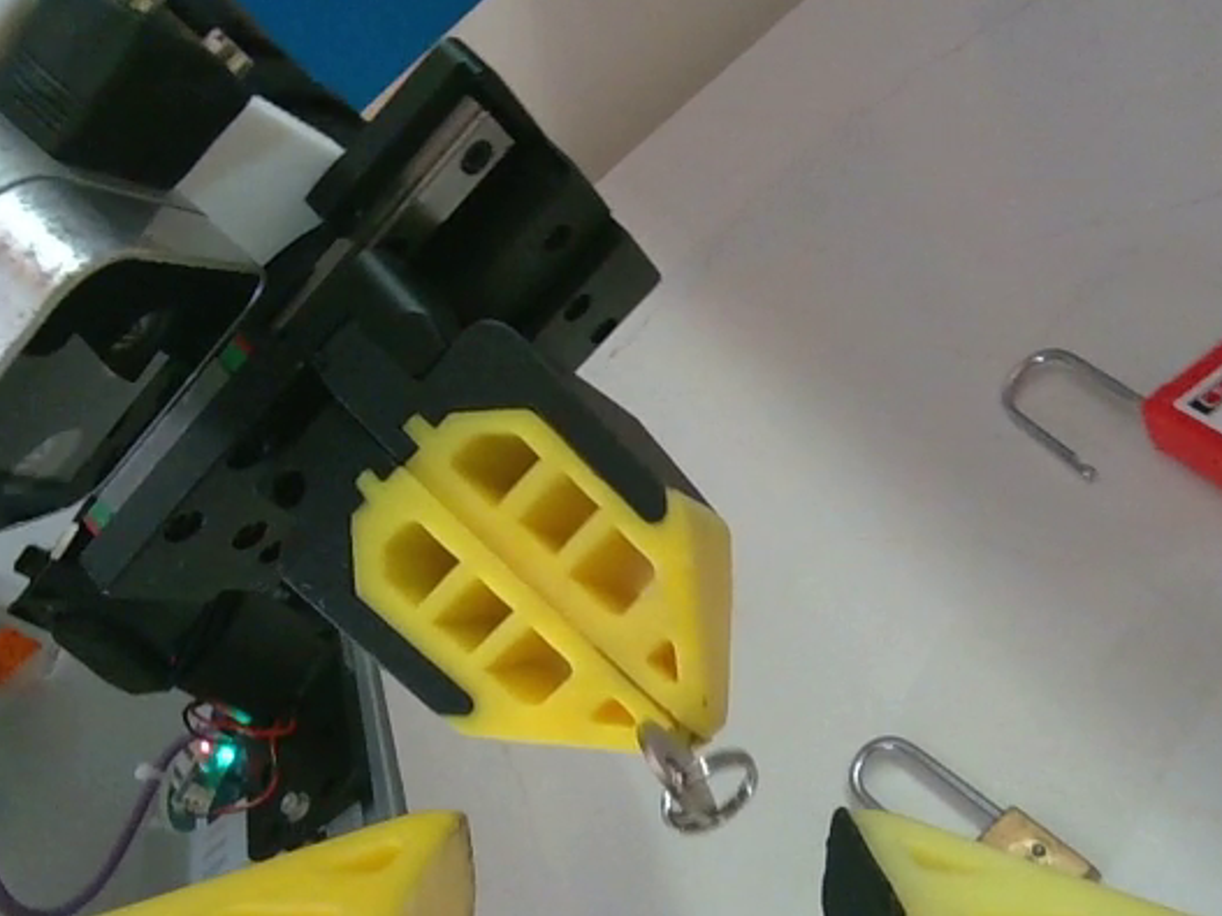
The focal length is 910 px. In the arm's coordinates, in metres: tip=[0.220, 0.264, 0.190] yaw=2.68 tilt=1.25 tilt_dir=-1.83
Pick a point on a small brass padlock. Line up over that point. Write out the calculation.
Small brass padlock: pixel (1012, 831)
Going straight down, the gripper lands: below the image
Offset right in the image ≈ 0.007 m
Offset up in the image ≈ 0.063 m
Image right, in the arm's axes = (cos(yaw), sin(yaw)) = (cos(2.68), sin(2.68)) = (-0.895, 0.445)
Image up, in the arm's axes = (-sin(yaw), cos(yaw)) = (-0.445, -0.895)
Move = offset right × image right + offset up × image up = 0.007 × (-0.895, 0.445) + 0.063 × (-0.445, -0.895) = (-0.034, -0.053) m
Target = tip + move = (0.220, 0.264) + (-0.034, -0.053) = (0.186, 0.211) m
Distance to move = √((-0.034)² + (-0.053)²) = 0.063 m
Lined up before moving (within 0.02 m)? 0.063 ≥ 0.02, so no
